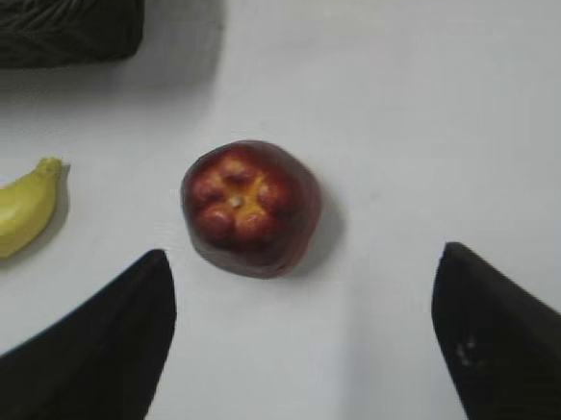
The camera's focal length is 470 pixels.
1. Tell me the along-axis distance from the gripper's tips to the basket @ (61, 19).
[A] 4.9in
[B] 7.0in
[A]
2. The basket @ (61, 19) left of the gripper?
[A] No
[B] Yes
[B]
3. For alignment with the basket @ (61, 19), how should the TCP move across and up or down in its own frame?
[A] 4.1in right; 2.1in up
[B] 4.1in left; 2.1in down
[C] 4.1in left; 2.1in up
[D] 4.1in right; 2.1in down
[C]
